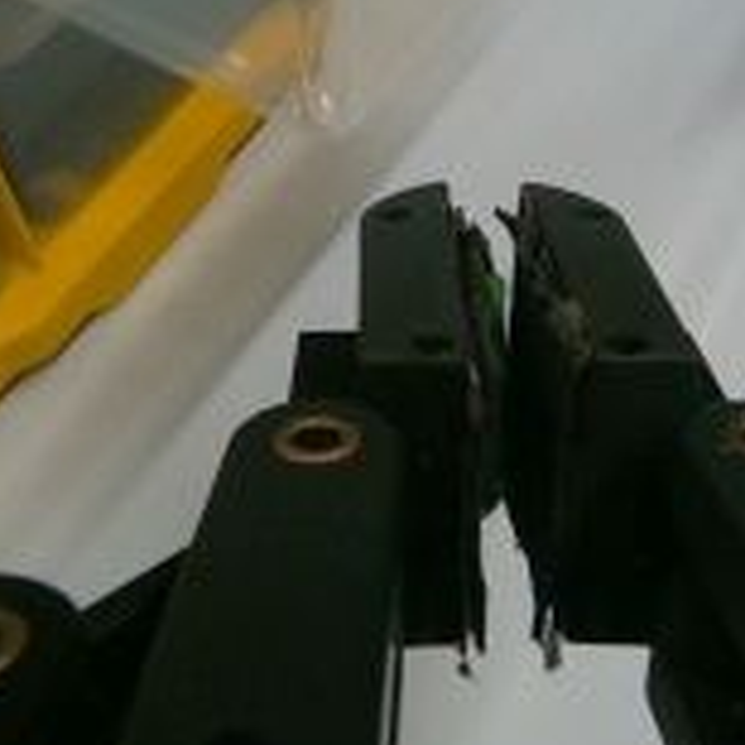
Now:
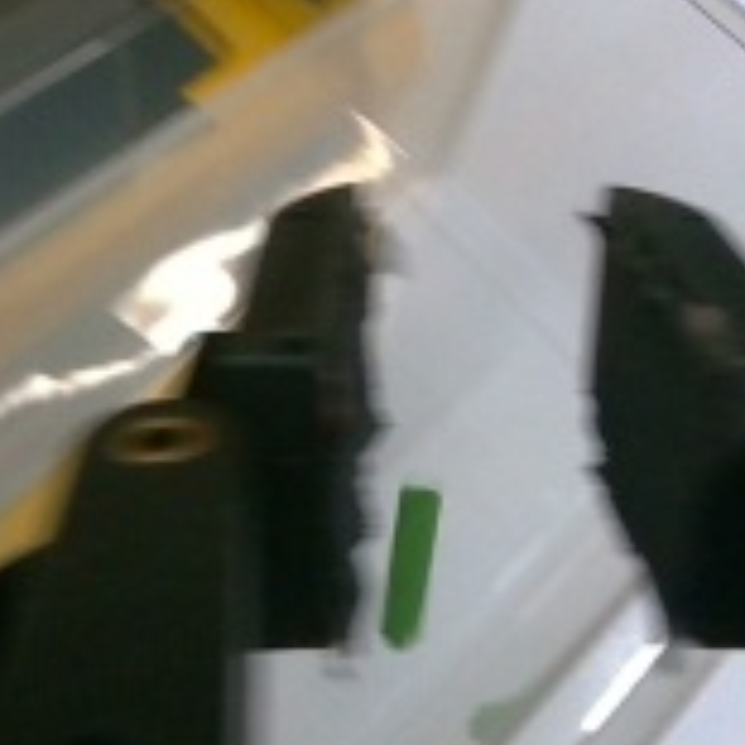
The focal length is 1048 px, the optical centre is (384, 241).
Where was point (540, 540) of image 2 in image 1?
[567, 160]
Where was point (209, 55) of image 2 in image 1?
out of view
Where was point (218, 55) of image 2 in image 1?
out of view
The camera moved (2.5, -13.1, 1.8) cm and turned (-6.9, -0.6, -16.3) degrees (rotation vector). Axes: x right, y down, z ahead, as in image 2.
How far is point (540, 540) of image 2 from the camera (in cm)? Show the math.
In image 1: (567, 160)
Lens distortion: small
Corrected for the turn = (567, 160) rotated by (6.9, 0.6, 16.3) degrees = (614, 90)
Parallax in y = 90 − 540 = -450 px
Pixels from centre = 90 − 241 = -151 px
Depth = (focal length × move down − pixels from centre × move ahead) / parallax = (1048 × (-13.1) − (-151) × 1.8) / (-450) = (-13728.8 − (-271.8)) / (-450) = -13457 / (-450) = 29.9 cm
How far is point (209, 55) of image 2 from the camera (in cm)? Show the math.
In image 1: out of view, so can't triangulate
Estimated depth ≈ 21.9 cm
